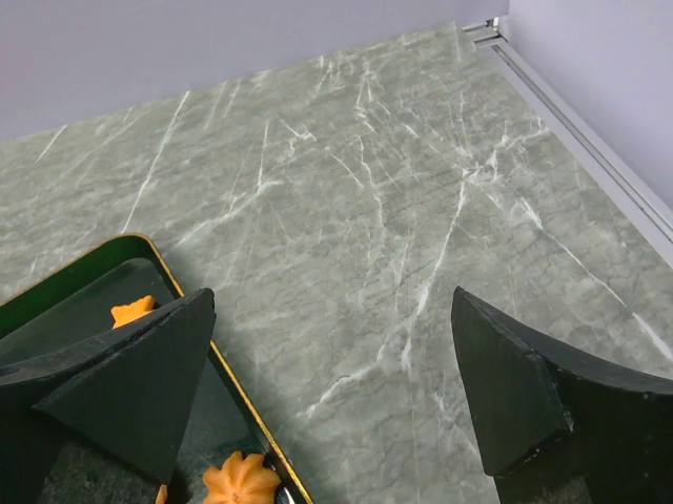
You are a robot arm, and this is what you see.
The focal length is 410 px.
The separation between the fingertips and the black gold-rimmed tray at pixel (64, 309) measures 10.5 in.
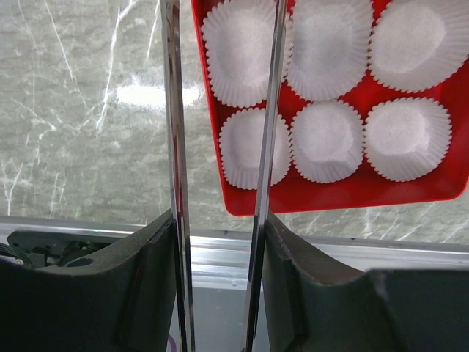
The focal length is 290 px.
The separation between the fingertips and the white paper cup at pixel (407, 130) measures 8.5 in.
